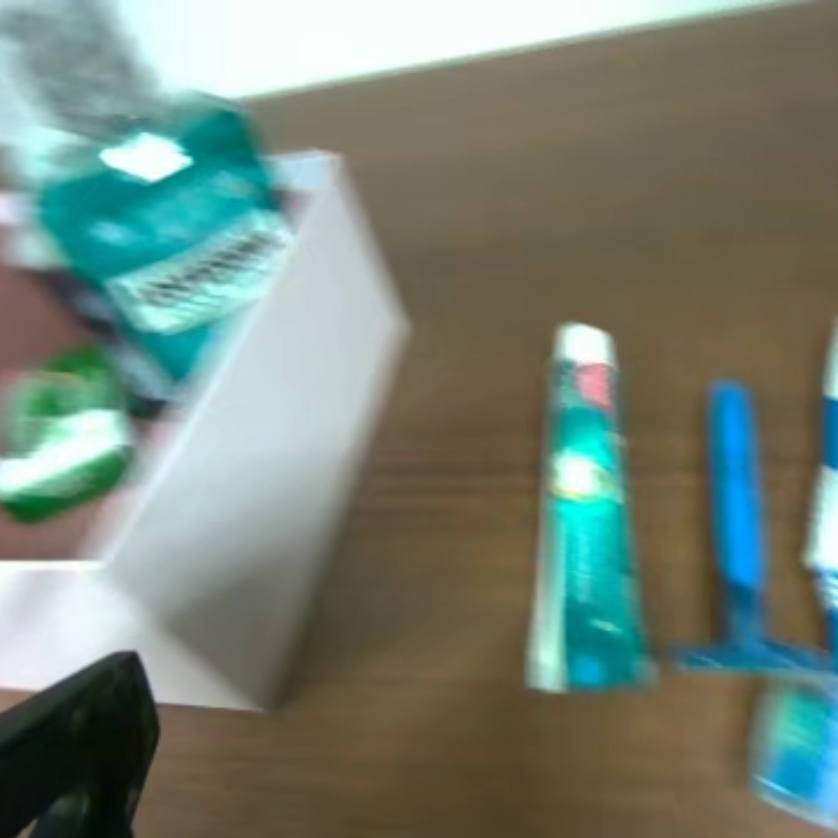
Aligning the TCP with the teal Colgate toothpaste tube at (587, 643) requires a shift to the right.
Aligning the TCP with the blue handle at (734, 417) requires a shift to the right.
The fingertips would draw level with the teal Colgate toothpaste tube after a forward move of four inches.
